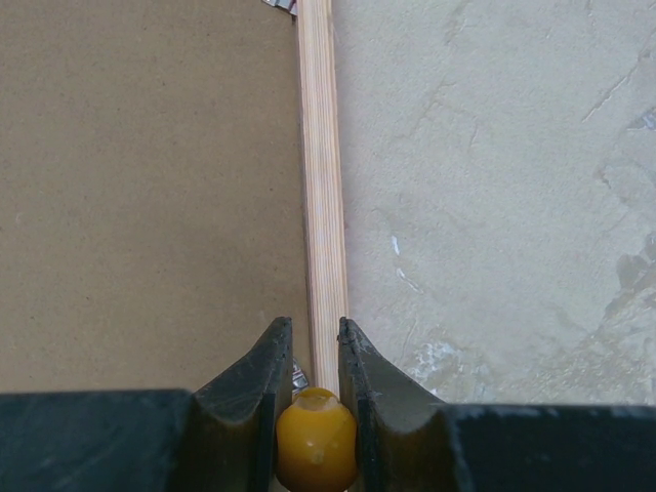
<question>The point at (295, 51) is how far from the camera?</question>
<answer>20.3 cm.</answer>
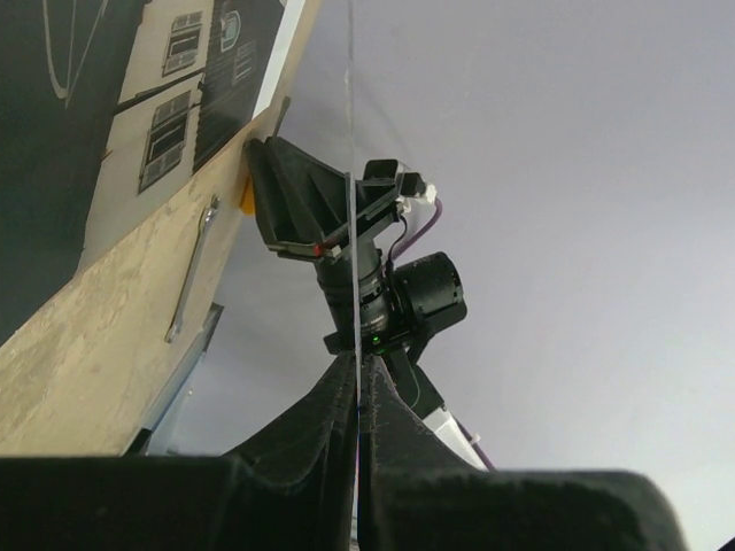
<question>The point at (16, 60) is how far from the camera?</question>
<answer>10.1 cm.</answer>
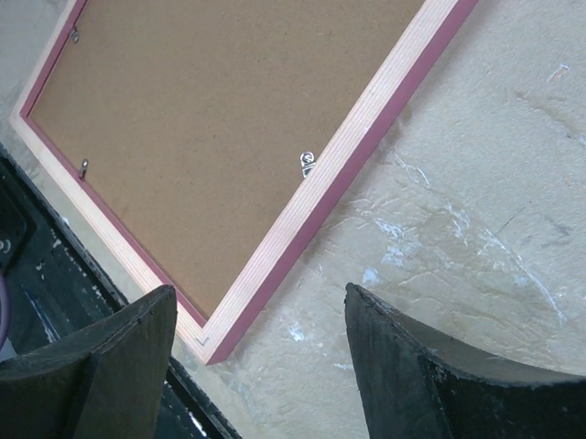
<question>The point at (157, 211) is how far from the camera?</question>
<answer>27.5 cm.</answer>
